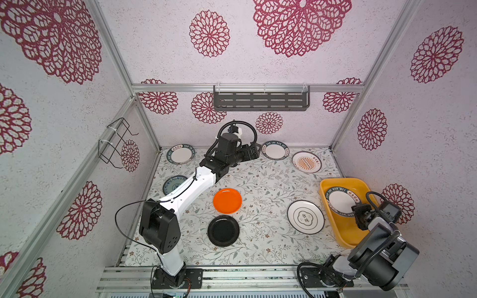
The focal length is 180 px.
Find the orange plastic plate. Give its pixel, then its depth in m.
(226, 201), 0.989 m
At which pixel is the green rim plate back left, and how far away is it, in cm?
(178, 154), 120.6 cm
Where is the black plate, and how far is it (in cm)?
(223, 230), 87.6 cm
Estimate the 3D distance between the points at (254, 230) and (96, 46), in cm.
103.1
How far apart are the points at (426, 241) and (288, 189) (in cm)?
55.8
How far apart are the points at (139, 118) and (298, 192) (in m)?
0.999
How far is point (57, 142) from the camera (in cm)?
57.8
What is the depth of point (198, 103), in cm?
104.5
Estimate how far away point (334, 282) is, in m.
0.694
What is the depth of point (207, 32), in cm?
78.1
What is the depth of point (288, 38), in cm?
80.3
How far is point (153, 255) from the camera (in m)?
0.817
